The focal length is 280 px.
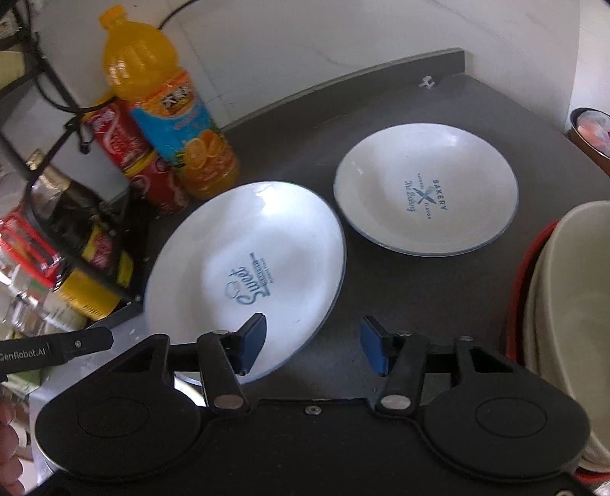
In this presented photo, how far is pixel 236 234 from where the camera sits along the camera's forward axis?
0.973ft

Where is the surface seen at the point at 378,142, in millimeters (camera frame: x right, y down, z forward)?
(70, -117, 287)

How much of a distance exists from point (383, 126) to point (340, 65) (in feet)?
0.39

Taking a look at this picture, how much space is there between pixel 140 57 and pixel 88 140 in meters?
0.14

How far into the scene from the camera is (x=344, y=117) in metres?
0.38

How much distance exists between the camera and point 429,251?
203 millimetres

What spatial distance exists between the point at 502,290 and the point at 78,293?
41.1 centimetres

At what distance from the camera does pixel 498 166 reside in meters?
0.22

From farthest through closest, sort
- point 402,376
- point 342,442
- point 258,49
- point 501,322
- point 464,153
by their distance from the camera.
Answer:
point 258,49, point 464,153, point 501,322, point 402,376, point 342,442

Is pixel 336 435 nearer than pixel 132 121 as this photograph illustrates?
Yes

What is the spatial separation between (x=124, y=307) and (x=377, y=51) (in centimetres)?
49.1

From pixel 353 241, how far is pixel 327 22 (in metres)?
0.31

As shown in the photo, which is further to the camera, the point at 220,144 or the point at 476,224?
the point at 220,144

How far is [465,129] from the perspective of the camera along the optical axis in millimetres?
305

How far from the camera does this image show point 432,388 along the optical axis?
157mm

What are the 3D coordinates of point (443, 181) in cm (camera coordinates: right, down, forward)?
(13.2, -7.0, 26.1)

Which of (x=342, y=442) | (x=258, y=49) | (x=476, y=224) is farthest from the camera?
(x=258, y=49)

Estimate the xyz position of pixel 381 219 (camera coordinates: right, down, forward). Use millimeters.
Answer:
(62, -28, 252)

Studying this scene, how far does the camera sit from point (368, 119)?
36.5 cm

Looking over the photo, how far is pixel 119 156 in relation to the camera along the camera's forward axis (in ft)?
0.92

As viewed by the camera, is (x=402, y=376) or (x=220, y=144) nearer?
(x=402, y=376)

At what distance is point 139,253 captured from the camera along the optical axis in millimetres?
332
